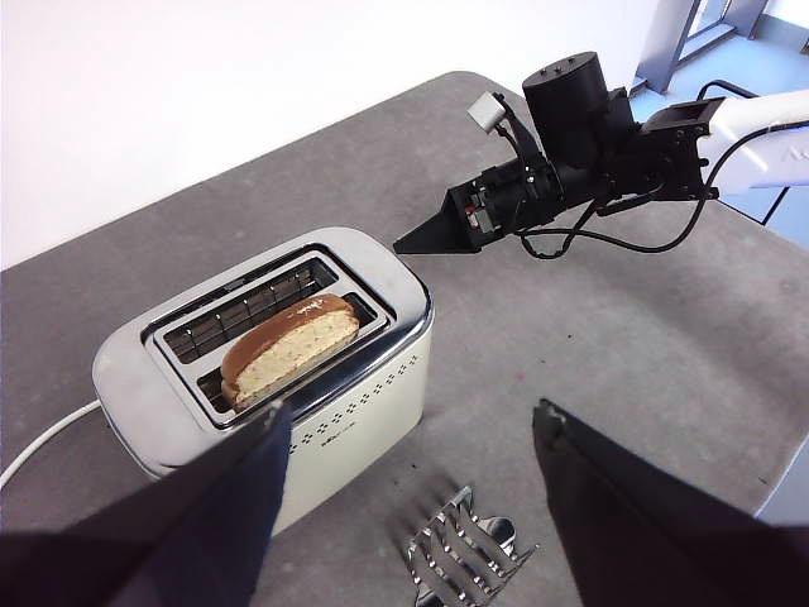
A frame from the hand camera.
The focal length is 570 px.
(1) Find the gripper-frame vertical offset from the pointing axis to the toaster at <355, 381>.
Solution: 130 mm down
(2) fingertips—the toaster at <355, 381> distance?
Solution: about 296 mm
